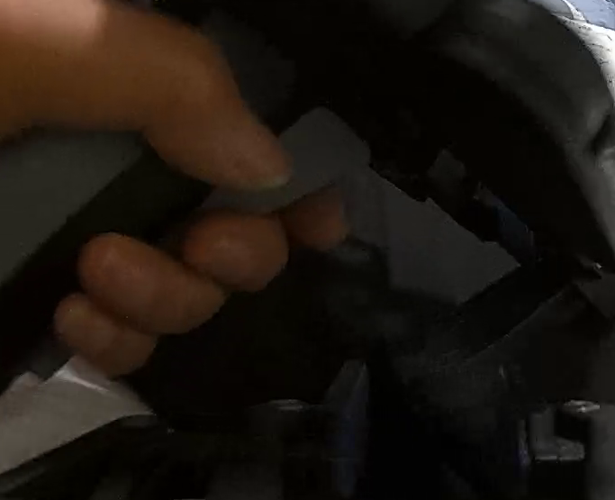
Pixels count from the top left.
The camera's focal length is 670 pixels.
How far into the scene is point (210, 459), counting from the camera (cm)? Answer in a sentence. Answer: Along the camera's viewing axis, point (210, 459) is 8.4 cm out.
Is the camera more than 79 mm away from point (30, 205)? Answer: yep
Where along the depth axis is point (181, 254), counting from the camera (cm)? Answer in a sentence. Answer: The camera is separated from point (181, 254) by 13.7 cm.
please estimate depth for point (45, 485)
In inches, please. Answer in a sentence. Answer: The z-distance from the camera to point (45, 485) is 3.1 in.
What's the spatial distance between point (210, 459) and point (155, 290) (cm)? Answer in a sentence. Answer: The distance separating point (210, 459) and point (155, 290) is roughly 5.4 cm.
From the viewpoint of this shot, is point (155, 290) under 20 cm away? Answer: yep
